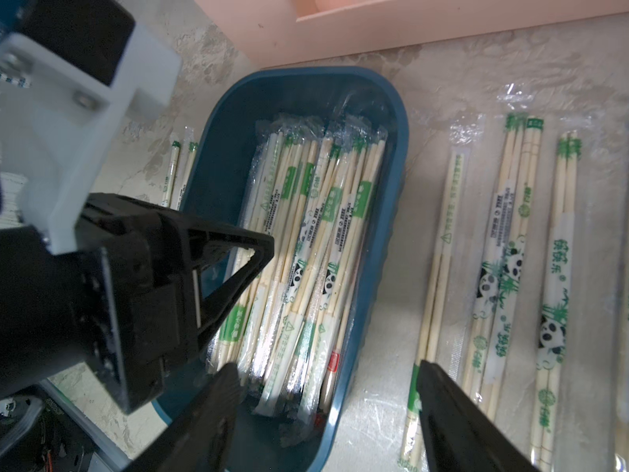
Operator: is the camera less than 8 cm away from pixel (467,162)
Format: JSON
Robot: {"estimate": false}
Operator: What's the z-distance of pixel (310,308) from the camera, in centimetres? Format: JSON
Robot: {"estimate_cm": 21.1}
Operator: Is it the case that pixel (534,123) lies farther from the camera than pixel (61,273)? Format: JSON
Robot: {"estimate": true}
